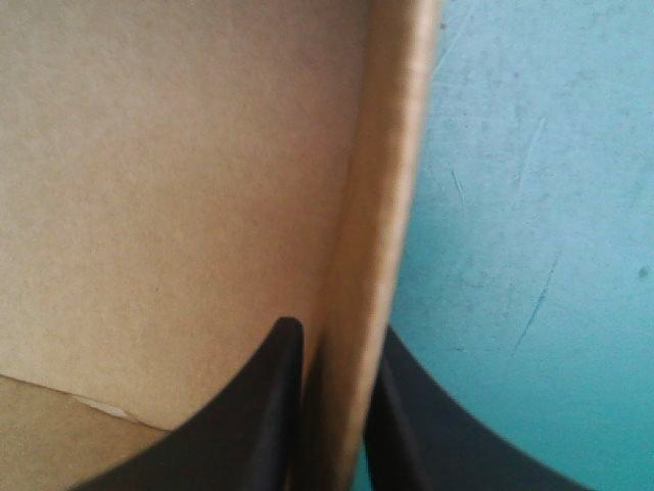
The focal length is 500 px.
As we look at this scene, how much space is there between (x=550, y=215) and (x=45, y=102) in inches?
7.16

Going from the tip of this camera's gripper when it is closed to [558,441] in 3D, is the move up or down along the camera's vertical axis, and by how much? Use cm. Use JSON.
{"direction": "down", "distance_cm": 5.4}

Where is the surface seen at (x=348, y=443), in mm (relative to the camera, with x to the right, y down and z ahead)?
(4, 40, 91)

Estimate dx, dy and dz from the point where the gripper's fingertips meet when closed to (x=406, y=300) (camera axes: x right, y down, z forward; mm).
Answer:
(30, -2, 73)

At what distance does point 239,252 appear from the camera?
0.179 metres

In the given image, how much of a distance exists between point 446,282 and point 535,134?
63mm

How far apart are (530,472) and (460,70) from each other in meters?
0.144

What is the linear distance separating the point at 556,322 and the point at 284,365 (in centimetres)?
13.7

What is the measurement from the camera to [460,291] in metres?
0.193

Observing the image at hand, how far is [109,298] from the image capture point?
0.184 meters

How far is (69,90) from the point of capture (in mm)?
172

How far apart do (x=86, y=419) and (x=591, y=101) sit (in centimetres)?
21.2

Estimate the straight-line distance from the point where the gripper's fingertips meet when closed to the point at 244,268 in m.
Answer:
0.067

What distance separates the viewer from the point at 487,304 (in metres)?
0.193

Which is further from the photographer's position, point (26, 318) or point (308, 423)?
point (26, 318)

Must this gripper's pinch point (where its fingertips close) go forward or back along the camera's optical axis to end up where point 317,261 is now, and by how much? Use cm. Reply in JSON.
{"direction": "forward", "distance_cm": 5.5}

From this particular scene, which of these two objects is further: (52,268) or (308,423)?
(52,268)

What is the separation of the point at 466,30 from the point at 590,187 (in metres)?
0.072

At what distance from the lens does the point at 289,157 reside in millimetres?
173

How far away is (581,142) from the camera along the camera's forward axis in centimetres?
18.0

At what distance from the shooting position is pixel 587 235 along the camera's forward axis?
0.186 meters

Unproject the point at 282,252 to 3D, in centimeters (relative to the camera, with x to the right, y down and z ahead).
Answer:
(-1.5, 1.1, 17.9)

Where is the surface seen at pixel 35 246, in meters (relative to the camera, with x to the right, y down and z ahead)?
(-0.104, 0.009, 0.183)

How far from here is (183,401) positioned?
18.7 cm
